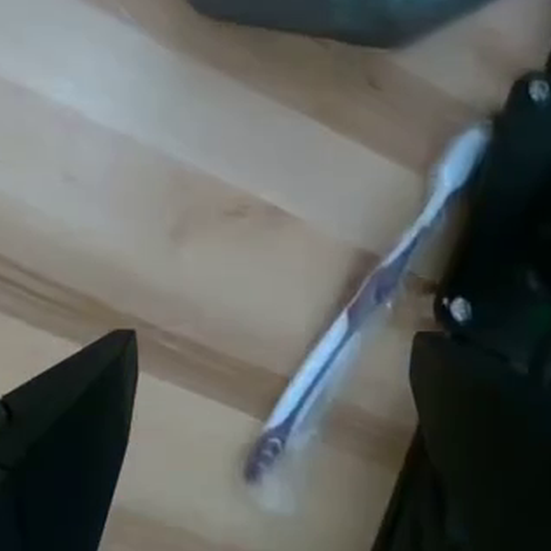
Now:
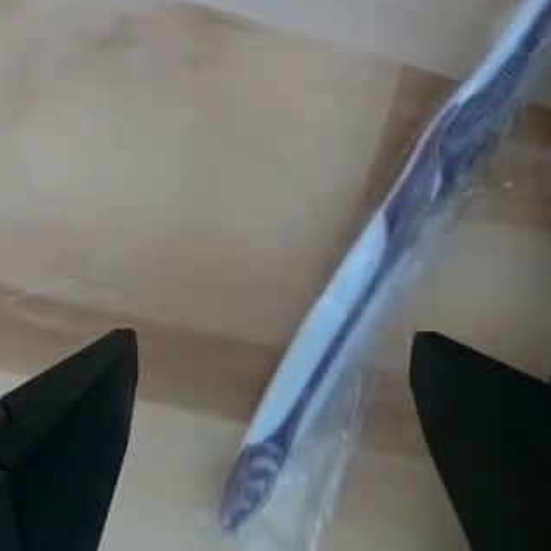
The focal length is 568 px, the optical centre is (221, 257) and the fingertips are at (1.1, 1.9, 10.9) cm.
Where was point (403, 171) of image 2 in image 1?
[357, 292]
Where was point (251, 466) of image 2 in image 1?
[266, 444]
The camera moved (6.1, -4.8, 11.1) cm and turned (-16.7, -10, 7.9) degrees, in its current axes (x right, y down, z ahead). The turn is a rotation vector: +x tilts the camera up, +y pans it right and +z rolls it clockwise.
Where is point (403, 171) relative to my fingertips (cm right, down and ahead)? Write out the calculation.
Match in image 1: (357, 292)
Lens distortion: small
Without the rotation = (357, 292) rotated by (16.7, 10, -7.9) degrees = (466, 93)
Shift in y = 93 - 171 = -78 px
Pixels from centre = 93 - 257 = -164 px
Depth = (focal length × move down - pixels from centre × move ahead) / shift = (568 × (-4.8) - (-164) × 11.1) / (-78) = (-2726.4 - (-1820.4)) / (-78) = -906 / (-78) = 11.6 cm
Right of the camera = (x - centre x) × depth / focal length = (403 - 221) × 11.6 / 568 = 3.7 cm
Down from the camera = (y - centre y) × depth / focal length = (171 - 257) × 11.6 / 568 = -1.8 cm
Offset = (right, down, depth) - fingertips = (3.7, -1.8, 11.6) - (1.1, 1.9, 10.9) = (2.6, -3.7, 0.7) cm
If I closed now, would that point be between the fingertips? no
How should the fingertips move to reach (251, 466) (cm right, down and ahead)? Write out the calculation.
Match in image 1: (266, 444)
Lens distortion: small
Without the rotation = (266, 444) rotated by (16.7, 10, -7.9) degrees = (378, 261)
Shift in y = 261 - 466 = -205 px
Pixels from centre = 261 - 257 = 4 px
Depth = (focal length × move down - pixels from centre × move ahead) / shift = (568 × (-4.8) - 4 × 11.1) / (-205) = (-2726.4 - 44.4) / (-205) = -2770.8 / (-205) = 13.5 cm
Right of the camera = (x - centre x) × depth / focal length = (251 - 221) × 13.5 / 568 = 0.7 cm
Down from the camera = (y - centre y) × depth / focal length = (466 - 257) × 13.5 / 568 = 5.0 cm
Offset = (right, down, depth) - fingertips = (0.7, 5.0, 13.5) - (1.1, 1.9, 10.9) = (-0.4, 3.1, 2.6) cm
If I closed now, would that point be between the fingertips? no
